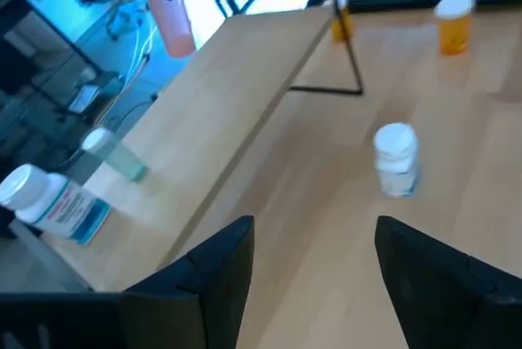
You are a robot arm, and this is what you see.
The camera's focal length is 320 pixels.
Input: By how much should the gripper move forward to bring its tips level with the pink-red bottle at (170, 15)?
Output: about 15.6 cm
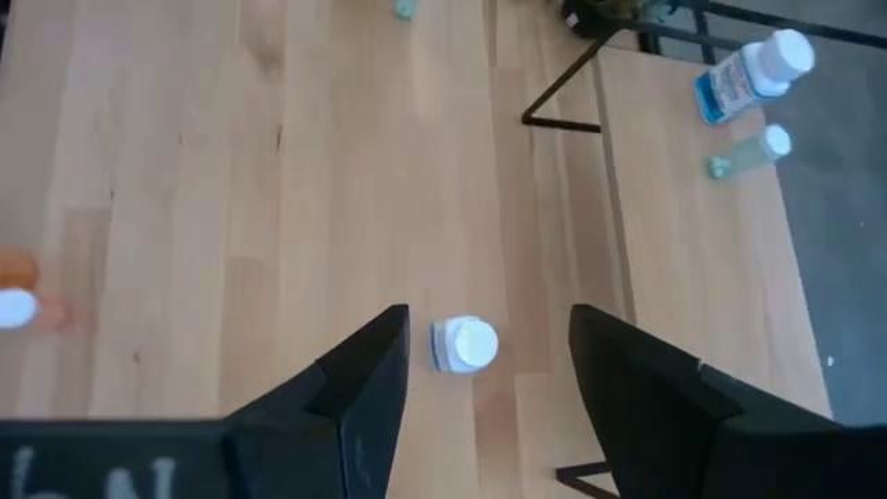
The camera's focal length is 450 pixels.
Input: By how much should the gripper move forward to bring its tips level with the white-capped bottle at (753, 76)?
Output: about 31.1 cm
